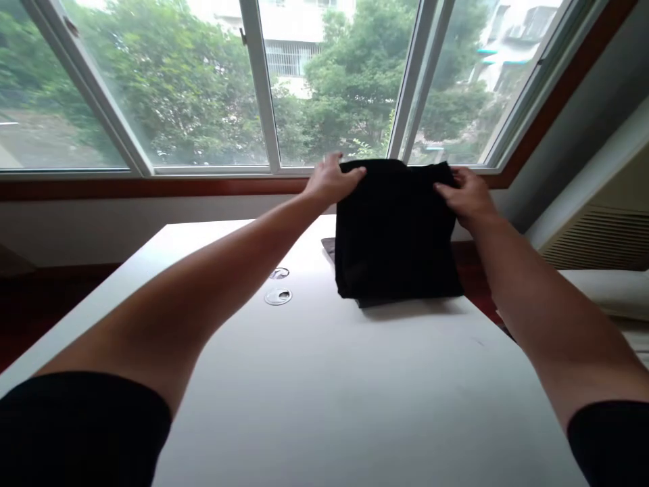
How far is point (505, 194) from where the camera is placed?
1.516 metres

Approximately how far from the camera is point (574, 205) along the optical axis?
1.254 metres

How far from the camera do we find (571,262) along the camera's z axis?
1.414m

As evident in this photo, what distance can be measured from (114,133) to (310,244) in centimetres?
120.5

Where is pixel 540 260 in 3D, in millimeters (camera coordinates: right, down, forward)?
(266, 27, 253)

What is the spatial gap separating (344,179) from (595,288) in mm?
1577

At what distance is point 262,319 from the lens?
465mm

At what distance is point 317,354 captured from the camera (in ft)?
1.286

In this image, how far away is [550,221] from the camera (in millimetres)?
1418

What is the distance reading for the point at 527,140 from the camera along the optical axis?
50.93 inches

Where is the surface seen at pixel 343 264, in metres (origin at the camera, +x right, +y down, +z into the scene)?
(0.030, 0.043, 0.330)

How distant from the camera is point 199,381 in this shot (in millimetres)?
394

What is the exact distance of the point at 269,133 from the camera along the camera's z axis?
3.541 feet

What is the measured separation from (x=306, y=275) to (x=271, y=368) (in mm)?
283

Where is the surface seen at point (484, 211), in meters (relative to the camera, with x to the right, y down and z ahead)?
(0.233, -0.061, 0.299)
